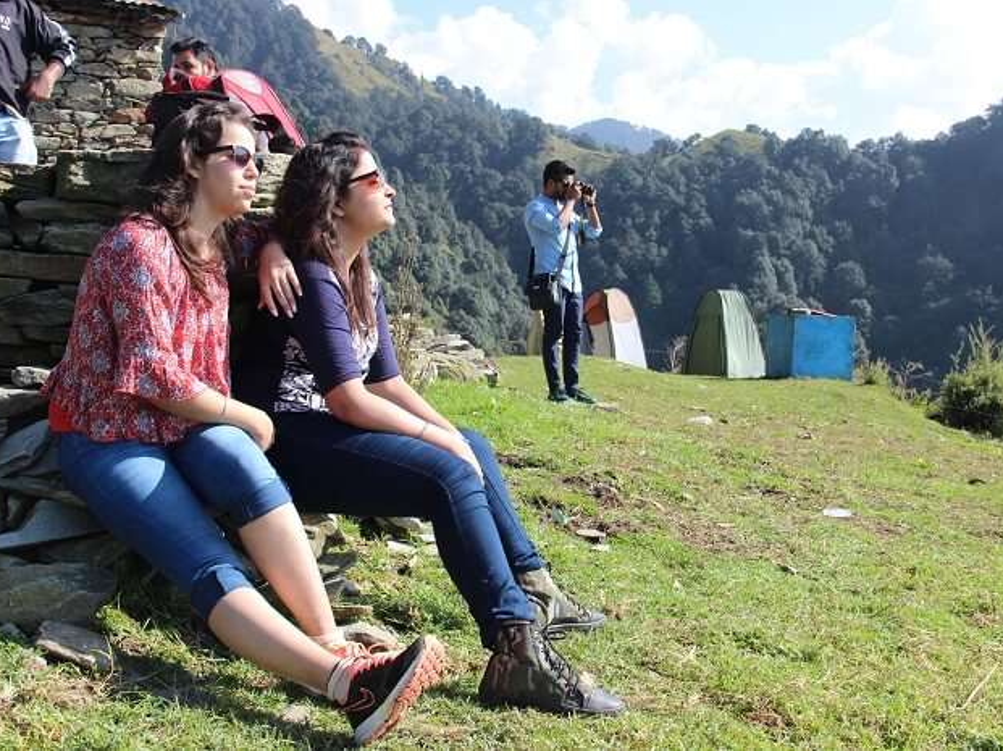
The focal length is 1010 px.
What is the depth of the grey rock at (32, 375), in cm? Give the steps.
Endpoints: (10, 376), (49, 378)
Actual span ≈ 12.7 cm
Apparent span = √((49 − 10)² + (378 − 376)²) = 39 px
Distance = focal length × actual span / apparent span = 1010 × 12.7 / 39 = 328.9 cm
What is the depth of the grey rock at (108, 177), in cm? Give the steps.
Endpoints: (54, 167), (146, 167)
Actual span ≈ 31.4 cm
Apparent span = 146 − 54 = 92 px
Distance = focal length × actual span / apparent span = 1010 × 31.4 / 92 = 344.7 cm
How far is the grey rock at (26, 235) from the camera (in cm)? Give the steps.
Endpoints: (26, 219), (26, 250)
Actual span ≈ 10.5 cm
Apparent span = 250 − 219 = 31 px
Distance = focal length × actual span / apparent span = 1010 × 10.5 / 31 = 342.1 cm
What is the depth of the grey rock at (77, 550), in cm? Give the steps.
Endpoints: (42, 547), (127, 553)
Actual span ≈ 25.4 cm
Apparent span = √((127 − 42)² + (553 − 547)²) = 85 px
Distance = focal length × actual span / apparent span = 1010 × 25.4 / 85 = 301.8 cm
